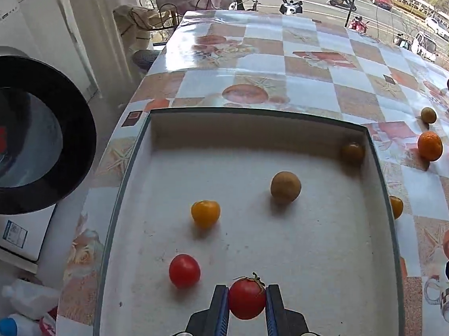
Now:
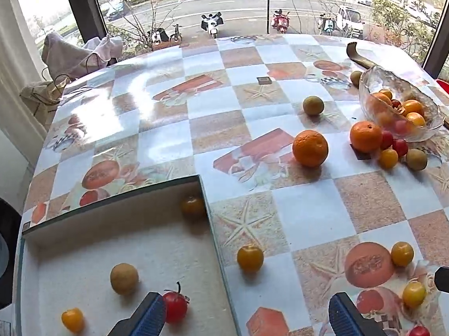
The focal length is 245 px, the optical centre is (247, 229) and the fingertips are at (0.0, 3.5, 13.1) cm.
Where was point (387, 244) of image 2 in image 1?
out of view
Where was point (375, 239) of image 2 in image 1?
out of view
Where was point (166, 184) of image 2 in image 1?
[339, 123]
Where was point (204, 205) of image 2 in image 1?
[366, 153]
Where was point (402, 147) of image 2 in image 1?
out of view
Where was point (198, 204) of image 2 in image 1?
[360, 150]
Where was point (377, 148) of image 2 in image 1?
out of view
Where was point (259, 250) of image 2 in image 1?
[401, 203]
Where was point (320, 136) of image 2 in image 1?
[440, 140]
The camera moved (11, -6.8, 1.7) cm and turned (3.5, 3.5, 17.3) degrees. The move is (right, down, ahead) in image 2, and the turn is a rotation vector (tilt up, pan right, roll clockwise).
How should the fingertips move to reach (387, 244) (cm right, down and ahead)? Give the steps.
In image 1: out of view, so can't triangulate
Depth ≈ 20.3 cm
Right of the camera ≈ 13.2 cm
Down from the camera ≈ 1.4 cm
From the fingertips = (right, down, depth) - fingertips = (13.2, 1.4, 20.3) - (0.0, 3.5, 13.1) = (13.2, -2.1, 7.2) cm
Would the fingertips close on that exact spot? no
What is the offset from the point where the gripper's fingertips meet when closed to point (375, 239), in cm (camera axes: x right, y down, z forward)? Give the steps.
In image 1: out of view, so can't triangulate
Depth ≈ 20.5 cm
Right of the camera ≈ 11.8 cm
Down from the camera ≈ 0.9 cm
From the fingertips = (right, down, depth) - fingertips = (11.8, 0.9, 20.5) - (0.0, 3.5, 13.1) = (11.8, -2.6, 7.4) cm
Would the fingertips close on that exact spot? no
